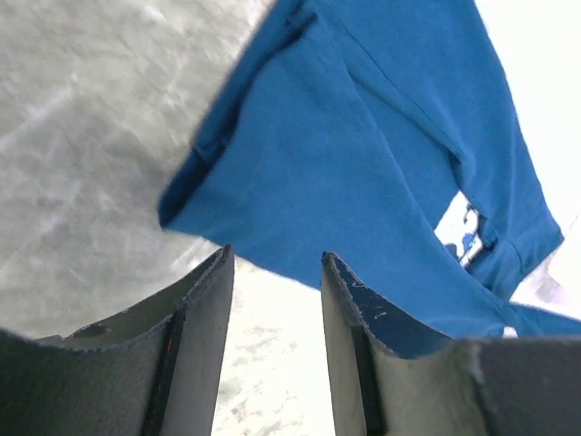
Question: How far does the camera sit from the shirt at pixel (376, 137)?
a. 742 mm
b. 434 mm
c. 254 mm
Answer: c

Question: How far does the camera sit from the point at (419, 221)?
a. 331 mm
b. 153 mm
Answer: a

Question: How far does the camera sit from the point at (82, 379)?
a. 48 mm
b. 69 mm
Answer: a

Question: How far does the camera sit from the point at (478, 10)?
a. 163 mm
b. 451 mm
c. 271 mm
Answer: c

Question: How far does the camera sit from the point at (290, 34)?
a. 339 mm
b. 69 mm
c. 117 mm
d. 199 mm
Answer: d

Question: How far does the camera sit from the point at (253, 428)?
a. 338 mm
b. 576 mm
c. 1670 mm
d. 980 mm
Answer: a

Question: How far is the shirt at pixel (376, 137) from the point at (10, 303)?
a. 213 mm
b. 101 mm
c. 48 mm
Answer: a

